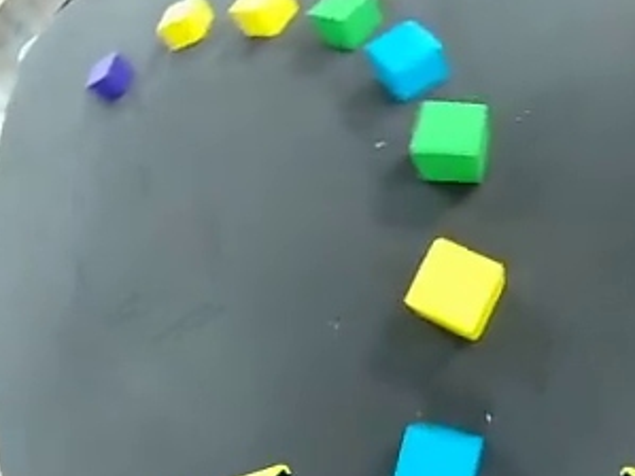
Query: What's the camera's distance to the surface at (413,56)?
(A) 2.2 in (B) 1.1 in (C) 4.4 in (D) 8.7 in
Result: D
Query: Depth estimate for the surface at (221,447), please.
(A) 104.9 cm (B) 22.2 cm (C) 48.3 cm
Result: B
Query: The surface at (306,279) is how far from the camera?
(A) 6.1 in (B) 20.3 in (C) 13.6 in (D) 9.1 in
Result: D
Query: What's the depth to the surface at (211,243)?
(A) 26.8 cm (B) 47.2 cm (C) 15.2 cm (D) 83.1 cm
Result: A
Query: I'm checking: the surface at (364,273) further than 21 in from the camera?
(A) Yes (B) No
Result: B
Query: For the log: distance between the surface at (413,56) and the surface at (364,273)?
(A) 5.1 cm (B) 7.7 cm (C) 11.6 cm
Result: C
